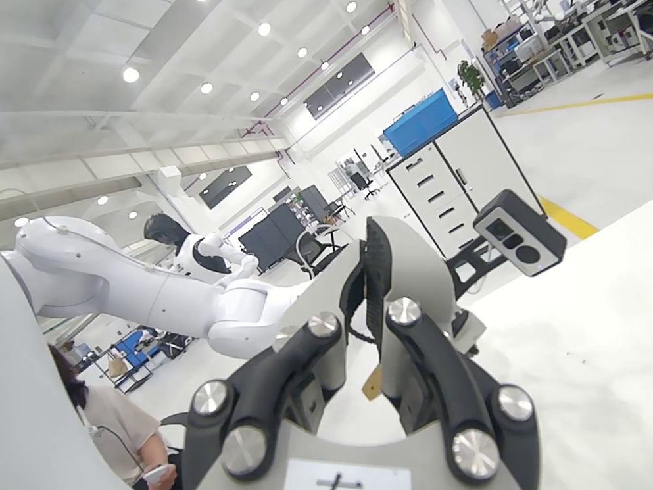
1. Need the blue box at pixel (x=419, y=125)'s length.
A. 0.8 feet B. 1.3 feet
B
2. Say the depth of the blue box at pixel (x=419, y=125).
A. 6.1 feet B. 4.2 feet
A
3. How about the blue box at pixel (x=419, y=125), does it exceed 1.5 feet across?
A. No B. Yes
A
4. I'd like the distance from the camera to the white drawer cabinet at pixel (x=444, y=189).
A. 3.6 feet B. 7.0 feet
B
